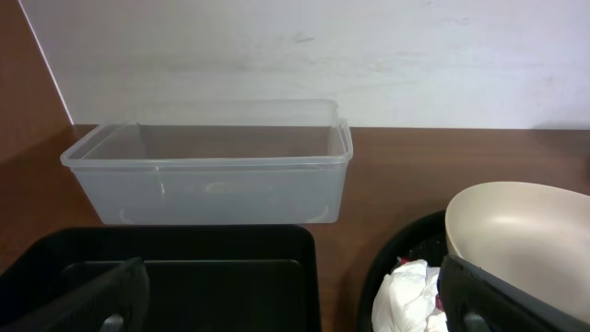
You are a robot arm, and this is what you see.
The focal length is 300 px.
Prompt: Looking at this wrist-camera photo, should the end effector go up or down to be pointed right at the black tray at pixel [232, 273]? Reply in plain English.
Response: Down.

Prompt: If we only count the gripper's forward direction, how far is the black tray at pixel [232, 273] from the fingertips? No need to be exact. Reply in plain English.
Response: 149 millimeters ahead.

Prompt: Does the end effector need a leftward or rightward shift to align with the black tray at pixel [232, 273]? Reply in plain English.
Response: That's left.

